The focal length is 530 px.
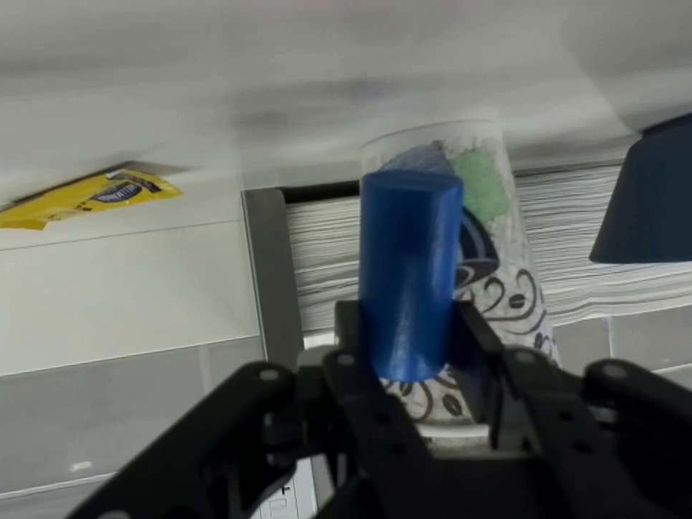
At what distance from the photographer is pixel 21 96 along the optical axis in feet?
0.368

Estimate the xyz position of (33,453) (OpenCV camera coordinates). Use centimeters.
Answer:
(-25.1, 15.6, 41.0)

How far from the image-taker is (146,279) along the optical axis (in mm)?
423

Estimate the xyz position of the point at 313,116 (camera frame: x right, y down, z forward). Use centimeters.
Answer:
(-1.0, -4.5, 16.6)

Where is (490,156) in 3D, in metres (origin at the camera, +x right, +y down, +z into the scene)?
(0.055, -0.039, 0.206)

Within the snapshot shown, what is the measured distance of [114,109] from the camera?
13.0cm

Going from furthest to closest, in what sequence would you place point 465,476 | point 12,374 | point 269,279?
point 12,374 > point 269,279 > point 465,476

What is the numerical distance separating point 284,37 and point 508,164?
13.3 cm

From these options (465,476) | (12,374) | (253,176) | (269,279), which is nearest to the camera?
(465,476)

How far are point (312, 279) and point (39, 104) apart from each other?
0.200 meters

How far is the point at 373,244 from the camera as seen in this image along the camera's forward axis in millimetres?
156

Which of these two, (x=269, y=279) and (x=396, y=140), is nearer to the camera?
(x=396, y=140)

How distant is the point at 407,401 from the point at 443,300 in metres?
0.055

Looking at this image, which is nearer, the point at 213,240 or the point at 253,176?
the point at 253,176

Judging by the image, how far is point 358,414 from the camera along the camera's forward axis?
3.86 inches

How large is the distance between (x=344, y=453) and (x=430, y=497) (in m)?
0.032

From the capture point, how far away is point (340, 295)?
309mm

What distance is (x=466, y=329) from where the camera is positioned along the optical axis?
0.151 metres

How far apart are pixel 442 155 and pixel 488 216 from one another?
0.029m

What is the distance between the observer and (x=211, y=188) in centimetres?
27.3

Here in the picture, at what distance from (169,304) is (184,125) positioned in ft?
0.982

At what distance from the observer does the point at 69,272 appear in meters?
0.410

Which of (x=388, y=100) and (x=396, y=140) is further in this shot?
(x=396, y=140)
